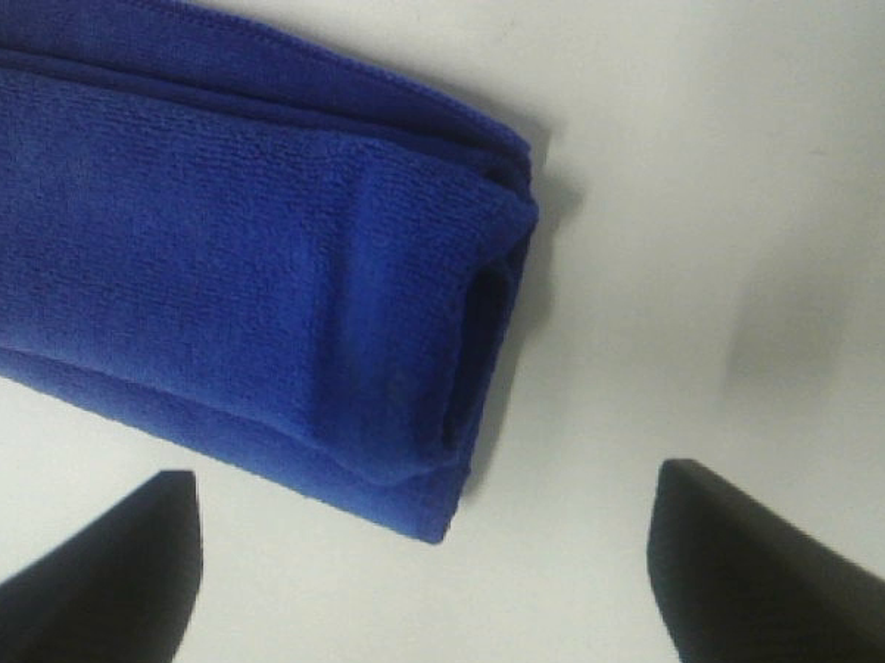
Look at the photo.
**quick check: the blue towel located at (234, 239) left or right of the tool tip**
That's left.

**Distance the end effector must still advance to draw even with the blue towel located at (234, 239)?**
The blue towel located at (234, 239): 4.7 centimetres.

